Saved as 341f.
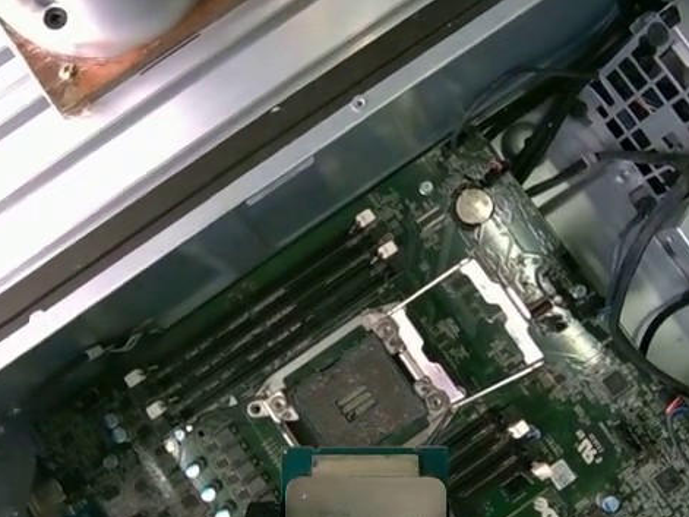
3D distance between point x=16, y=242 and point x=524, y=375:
30.3 centimetres.
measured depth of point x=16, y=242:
34.1 centimetres.
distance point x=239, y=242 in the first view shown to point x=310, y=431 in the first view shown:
11.5 centimetres.
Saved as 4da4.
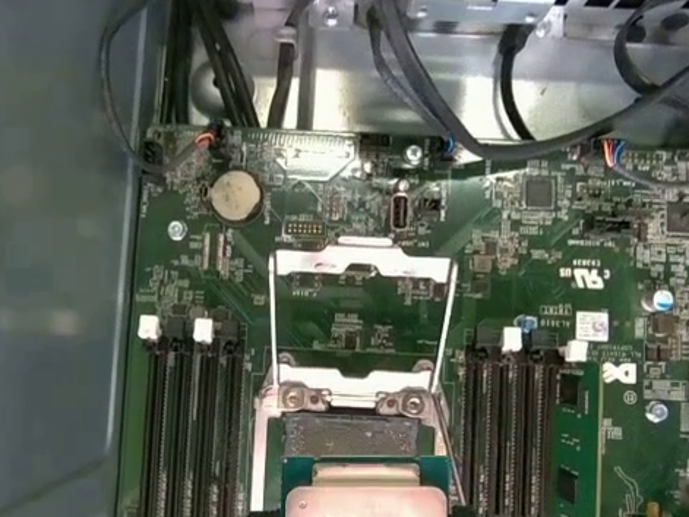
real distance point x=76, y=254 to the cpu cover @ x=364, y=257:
9.4 centimetres.
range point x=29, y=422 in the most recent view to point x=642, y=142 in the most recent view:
25.7 centimetres.
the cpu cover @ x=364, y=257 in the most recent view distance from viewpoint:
18.8 centimetres.
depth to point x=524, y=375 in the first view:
31.3 centimetres.
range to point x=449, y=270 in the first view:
31.8 centimetres.
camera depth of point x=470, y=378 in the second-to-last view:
31.3 centimetres.
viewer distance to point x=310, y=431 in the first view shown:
30.5 centimetres.
